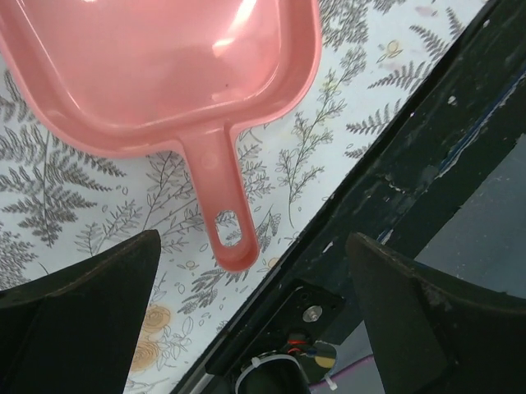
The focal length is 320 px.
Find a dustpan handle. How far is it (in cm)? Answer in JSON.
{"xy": [210, 156], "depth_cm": 16.9}
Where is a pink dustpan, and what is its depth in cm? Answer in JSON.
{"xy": [128, 78], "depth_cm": 16.6}
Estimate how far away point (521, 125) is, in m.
0.275
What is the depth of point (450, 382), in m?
0.074
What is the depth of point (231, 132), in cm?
17.1
